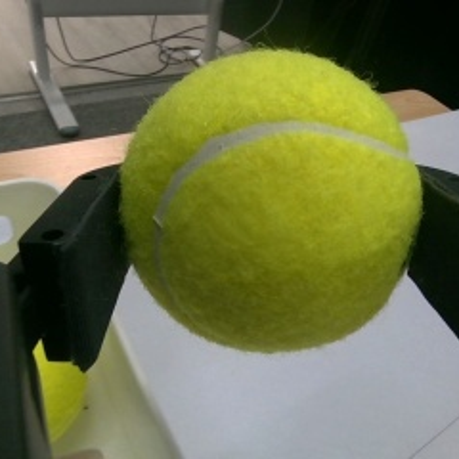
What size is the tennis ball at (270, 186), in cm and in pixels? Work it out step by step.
True size ≈ 6.4 cm
Edges: (270, 50), (270, 350)
Size in the image = 350 − 50 = 300 px
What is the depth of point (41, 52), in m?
1.62
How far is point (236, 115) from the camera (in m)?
0.08
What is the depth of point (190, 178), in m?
0.08
